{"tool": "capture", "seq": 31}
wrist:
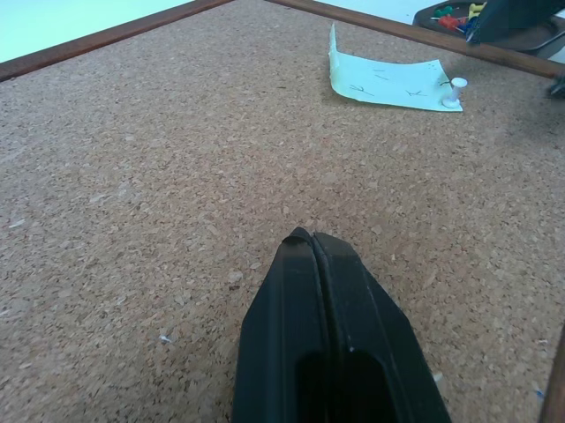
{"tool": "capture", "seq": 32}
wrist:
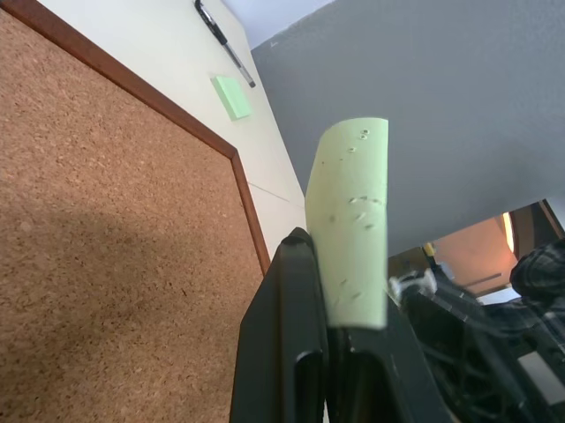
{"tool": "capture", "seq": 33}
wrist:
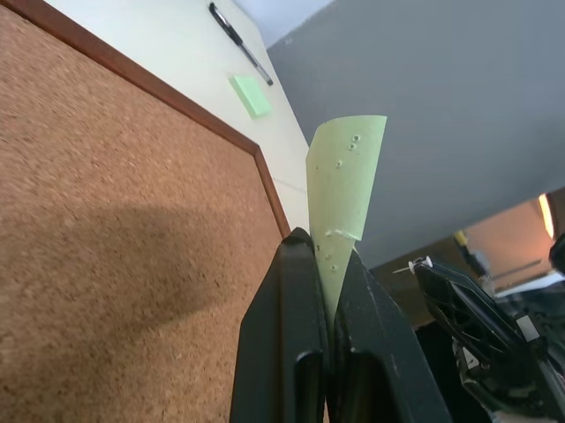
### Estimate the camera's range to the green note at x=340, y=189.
7.5 cm

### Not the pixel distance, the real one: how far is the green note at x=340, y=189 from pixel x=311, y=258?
1.6 cm

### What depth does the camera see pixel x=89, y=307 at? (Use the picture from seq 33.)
11.3 cm

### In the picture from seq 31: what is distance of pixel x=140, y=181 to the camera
12.9 cm

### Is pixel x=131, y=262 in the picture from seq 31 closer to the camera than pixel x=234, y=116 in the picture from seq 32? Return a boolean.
True

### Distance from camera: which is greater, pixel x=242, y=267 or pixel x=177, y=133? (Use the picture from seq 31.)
Pixel x=177, y=133

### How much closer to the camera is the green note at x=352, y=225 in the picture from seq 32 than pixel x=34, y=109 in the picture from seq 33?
5.5 cm

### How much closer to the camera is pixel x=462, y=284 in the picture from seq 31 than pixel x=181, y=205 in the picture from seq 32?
10.2 cm

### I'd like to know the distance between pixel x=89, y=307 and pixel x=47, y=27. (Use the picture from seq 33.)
13.0 cm

